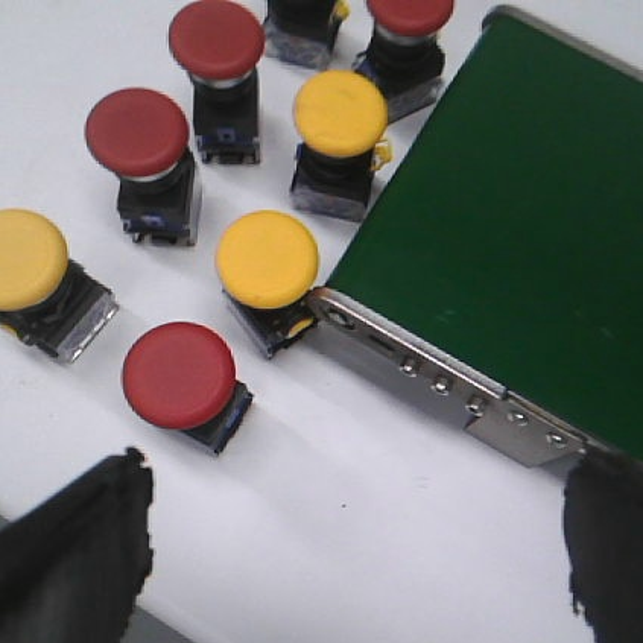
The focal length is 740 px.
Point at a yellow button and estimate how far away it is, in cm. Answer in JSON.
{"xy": [9, 254], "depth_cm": 26.5}
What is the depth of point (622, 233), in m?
0.295
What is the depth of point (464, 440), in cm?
33.6
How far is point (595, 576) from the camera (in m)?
0.113
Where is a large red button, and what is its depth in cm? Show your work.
Pixel: (216, 38)
Endpoints: (169, 40), (263, 40)
Span in the image = 263 - 169 = 94 px
Actual span ~ 3.7 cm
Distance from the camera = focal length * actual span / span in the image = 740 * 3.7 / 94 = 29.1 cm
